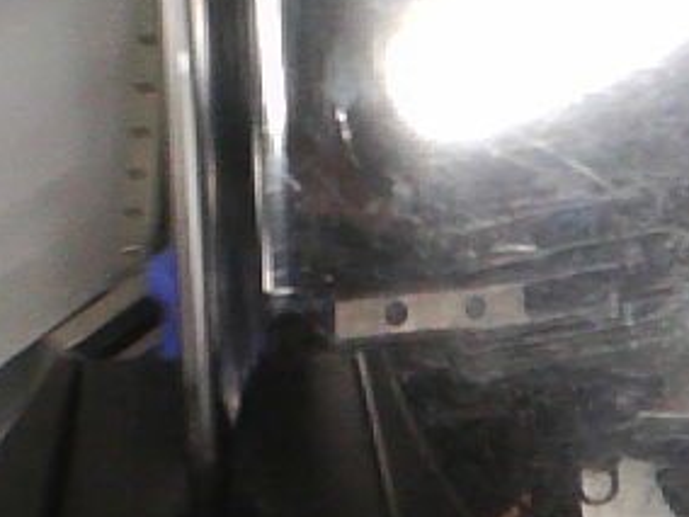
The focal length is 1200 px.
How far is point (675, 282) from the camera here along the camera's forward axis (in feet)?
0.528

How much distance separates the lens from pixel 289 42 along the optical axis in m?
0.145

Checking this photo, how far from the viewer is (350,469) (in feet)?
0.296

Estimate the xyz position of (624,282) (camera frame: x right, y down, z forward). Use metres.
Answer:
(0.035, 0.003, 0.159)

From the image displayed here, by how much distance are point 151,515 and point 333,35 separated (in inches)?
3.01

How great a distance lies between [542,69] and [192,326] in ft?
0.208

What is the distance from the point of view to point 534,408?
0.162m

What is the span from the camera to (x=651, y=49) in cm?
15.0

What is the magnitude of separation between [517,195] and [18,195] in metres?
0.891

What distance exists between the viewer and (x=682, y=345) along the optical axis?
6.45 inches

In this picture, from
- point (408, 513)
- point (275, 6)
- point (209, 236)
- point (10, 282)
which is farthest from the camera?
point (10, 282)

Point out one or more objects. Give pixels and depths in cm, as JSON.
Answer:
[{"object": "silver tray", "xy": [612, 42], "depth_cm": 14.9}]

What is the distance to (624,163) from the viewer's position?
0.154 metres

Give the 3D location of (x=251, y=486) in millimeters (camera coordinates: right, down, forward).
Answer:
(-7, 16, 89)

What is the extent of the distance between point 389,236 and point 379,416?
5.7cm

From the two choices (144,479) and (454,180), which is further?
(454,180)

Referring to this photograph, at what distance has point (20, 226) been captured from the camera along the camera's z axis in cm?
102.9

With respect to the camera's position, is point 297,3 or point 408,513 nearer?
point 408,513
